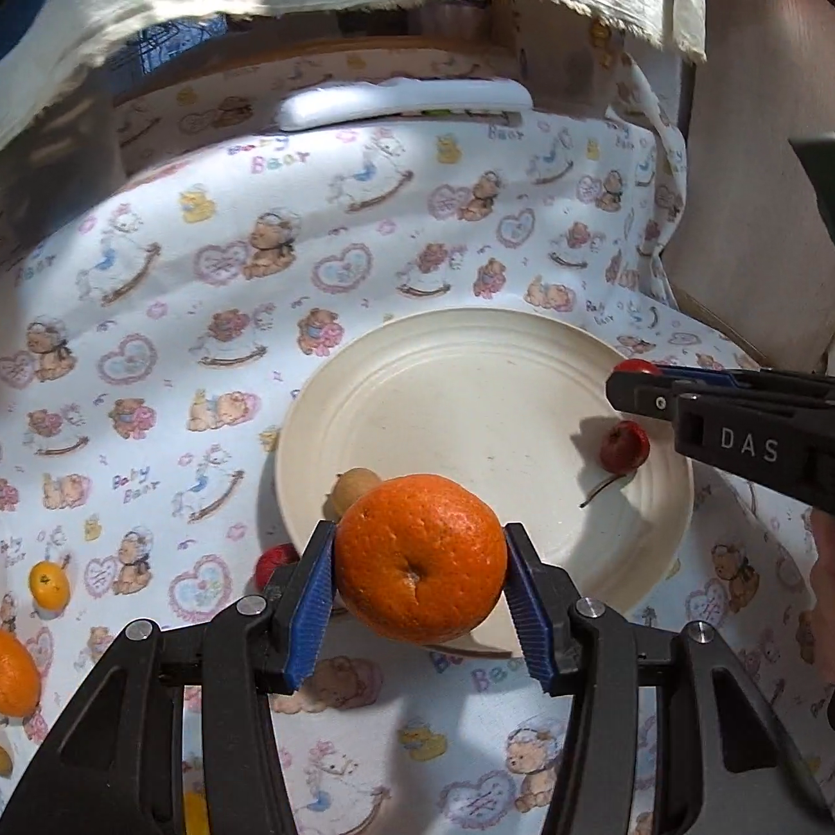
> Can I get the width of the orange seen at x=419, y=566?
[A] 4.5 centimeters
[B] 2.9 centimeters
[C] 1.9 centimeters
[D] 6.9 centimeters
[A] 4.5 centimeters
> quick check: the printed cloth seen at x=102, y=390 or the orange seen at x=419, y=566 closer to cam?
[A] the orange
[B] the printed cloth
[A] the orange
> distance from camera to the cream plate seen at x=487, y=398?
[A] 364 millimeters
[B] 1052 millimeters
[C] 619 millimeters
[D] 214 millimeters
[D] 214 millimeters
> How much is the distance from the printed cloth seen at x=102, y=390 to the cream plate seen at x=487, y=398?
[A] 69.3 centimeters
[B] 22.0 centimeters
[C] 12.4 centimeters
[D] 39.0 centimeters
[B] 22.0 centimeters
